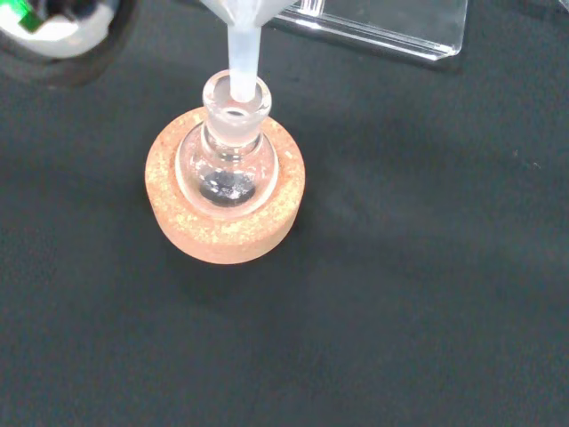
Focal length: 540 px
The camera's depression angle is 67°.
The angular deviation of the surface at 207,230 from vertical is 80°.
